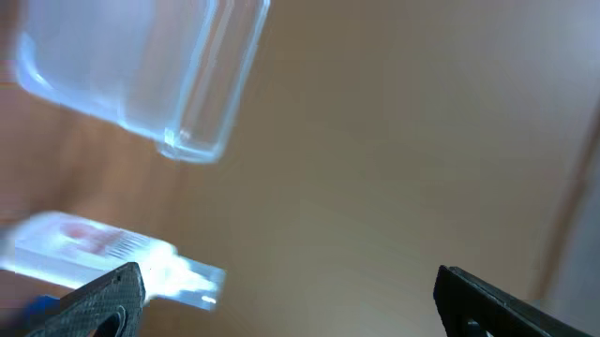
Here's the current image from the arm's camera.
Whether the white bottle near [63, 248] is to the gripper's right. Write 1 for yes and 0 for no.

0

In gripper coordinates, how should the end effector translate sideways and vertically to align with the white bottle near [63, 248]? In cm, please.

left by 15.5cm and down by 6.0cm

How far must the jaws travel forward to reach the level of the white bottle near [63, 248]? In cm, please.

approximately 8.5cm

